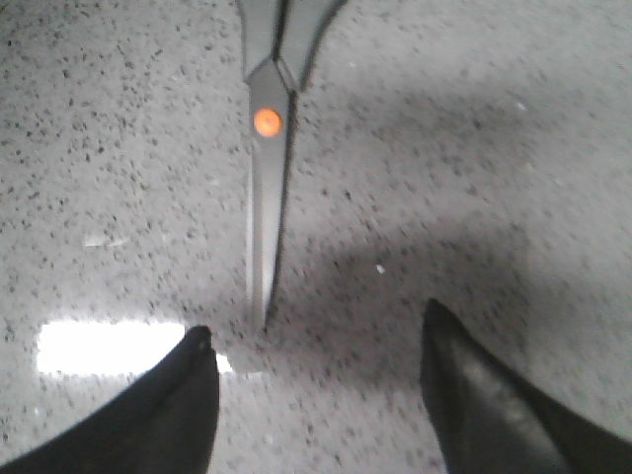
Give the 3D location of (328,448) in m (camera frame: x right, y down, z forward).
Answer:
(0.006, 0.086, 0.189)

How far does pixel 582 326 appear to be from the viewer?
7.62 inches

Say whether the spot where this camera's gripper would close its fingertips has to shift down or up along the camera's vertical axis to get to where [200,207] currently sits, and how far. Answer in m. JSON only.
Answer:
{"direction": "up", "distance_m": 0.039}

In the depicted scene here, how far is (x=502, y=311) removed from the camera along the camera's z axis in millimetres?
193

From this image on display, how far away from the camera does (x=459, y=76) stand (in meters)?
0.197

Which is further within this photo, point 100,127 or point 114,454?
point 100,127

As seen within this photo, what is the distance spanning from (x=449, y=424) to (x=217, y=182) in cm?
12.8

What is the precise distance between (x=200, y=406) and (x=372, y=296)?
0.104 meters

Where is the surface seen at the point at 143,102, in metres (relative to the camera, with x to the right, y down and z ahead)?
(-0.067, -0.049, 0.193)

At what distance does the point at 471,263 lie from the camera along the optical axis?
0.635 ft

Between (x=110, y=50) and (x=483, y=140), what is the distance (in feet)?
0.501

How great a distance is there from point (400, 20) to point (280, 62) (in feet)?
0.172

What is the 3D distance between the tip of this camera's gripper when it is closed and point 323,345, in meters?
0.076

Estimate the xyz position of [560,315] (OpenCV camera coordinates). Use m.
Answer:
(0.098, 0.036, 0.194)

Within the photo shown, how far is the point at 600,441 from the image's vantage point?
0.067m

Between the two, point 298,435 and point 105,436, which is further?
point 298,435

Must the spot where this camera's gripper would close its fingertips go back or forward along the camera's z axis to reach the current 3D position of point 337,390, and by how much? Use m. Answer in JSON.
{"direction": "forward", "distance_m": 0.074}

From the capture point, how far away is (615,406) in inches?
7.58

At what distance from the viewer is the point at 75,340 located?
0.618ft

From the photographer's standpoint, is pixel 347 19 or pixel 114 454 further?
pixel 347 19

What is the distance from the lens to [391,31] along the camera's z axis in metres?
0.197

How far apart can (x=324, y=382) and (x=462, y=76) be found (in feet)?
0.439

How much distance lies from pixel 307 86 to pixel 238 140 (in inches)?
1.39

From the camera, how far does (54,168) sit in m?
0.191

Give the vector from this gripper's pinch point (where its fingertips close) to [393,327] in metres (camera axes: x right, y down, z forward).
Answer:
(0.029, 0.008, 0.075)
